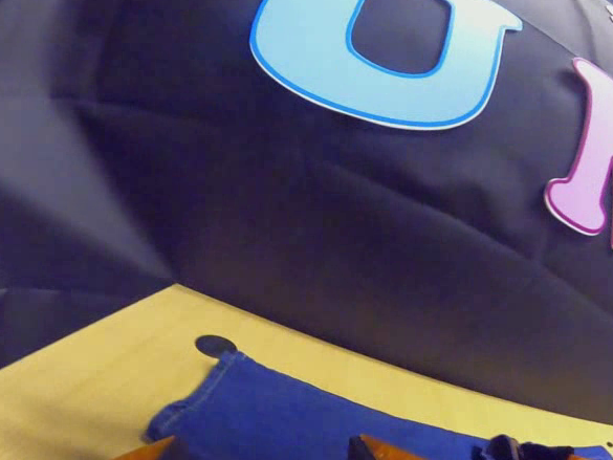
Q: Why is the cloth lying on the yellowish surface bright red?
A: It's actually blue.
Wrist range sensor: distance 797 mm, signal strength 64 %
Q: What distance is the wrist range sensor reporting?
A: The wrist range sensor reports a distance of 797 mm.
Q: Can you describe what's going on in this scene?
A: A pale yellowish surface with a blue cloth on it sits in front of a large dark backdrop. Big colourful cut-out letters are fixed to the backdrop, and parts of orange and black objects poke in along the bottom edge.
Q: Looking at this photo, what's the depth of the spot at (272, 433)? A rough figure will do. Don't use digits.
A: Twenty-three centimetres.
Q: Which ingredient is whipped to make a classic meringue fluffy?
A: Egg whites.
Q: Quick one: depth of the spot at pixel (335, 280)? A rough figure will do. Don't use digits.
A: Forty-two centimetres.
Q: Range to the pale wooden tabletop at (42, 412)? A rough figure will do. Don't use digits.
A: Sixteen centimetres.
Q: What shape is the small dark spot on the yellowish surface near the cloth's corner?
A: It is an oval.
